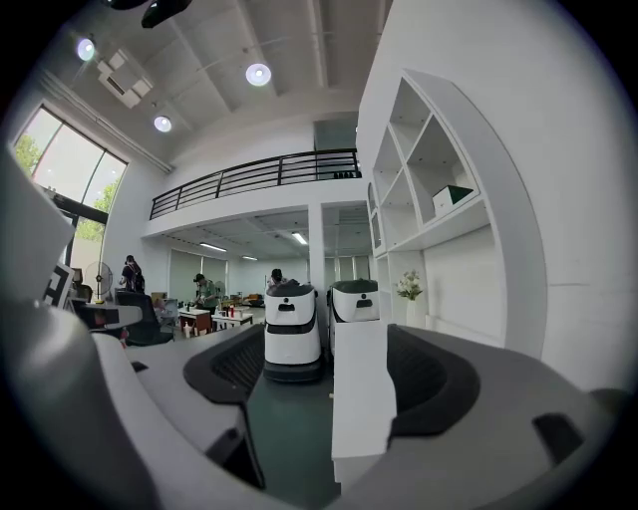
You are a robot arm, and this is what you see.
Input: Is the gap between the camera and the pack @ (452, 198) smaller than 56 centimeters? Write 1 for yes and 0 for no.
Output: 1
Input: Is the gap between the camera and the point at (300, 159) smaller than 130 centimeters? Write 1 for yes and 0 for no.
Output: 0
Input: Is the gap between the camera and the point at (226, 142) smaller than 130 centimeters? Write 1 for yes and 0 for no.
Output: 0
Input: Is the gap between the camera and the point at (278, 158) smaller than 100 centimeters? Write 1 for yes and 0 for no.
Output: 0
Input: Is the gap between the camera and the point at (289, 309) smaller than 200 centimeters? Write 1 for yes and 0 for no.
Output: 1
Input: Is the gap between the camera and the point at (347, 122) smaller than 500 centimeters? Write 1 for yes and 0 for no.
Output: 1
